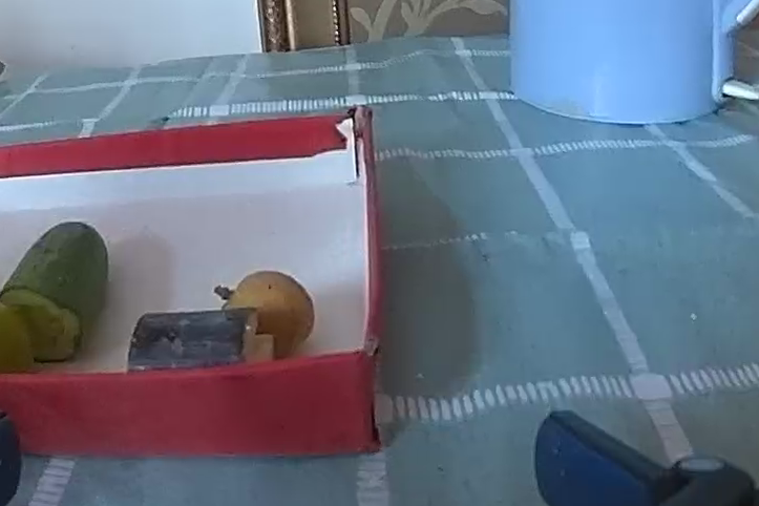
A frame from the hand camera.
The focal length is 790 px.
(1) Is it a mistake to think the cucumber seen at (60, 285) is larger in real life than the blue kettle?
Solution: yes
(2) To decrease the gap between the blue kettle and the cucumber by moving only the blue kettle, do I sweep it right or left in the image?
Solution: left
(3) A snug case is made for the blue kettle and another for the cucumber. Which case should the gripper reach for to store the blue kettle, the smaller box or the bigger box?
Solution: the bigger box
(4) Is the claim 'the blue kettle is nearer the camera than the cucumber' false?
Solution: yes
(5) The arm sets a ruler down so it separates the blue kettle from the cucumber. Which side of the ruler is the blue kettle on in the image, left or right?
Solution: right
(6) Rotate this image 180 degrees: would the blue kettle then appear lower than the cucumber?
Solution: yes
